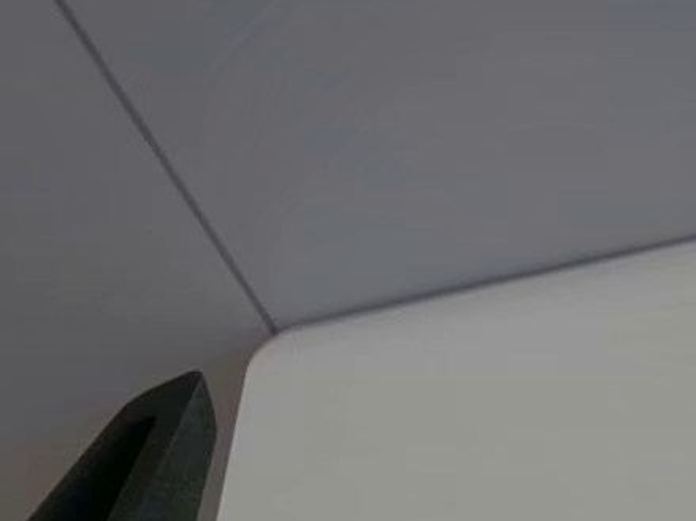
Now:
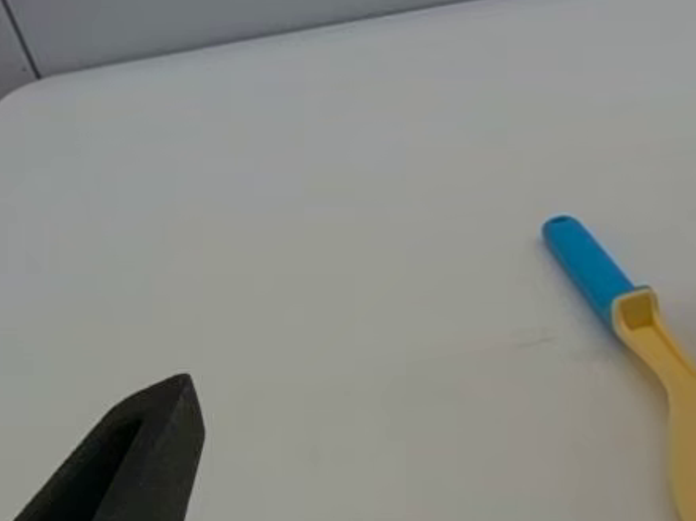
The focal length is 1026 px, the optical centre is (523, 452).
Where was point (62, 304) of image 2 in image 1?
out of view
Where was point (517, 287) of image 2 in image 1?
out of view
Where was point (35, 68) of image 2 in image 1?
[269, 321]
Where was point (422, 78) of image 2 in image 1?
[652, 382]
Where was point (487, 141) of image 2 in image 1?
out of view
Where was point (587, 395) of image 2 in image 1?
out of view
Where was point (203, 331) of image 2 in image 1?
out of view
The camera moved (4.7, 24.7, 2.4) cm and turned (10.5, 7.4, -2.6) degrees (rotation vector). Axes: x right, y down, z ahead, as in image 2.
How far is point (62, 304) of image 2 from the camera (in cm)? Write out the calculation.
In image 1: out of view, so can't triangulate
Depth ≈ 38.8 cm
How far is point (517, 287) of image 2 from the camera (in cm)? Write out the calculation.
In image 1: out of view, so can't triangulate
Depth ≈ 34.9 cm
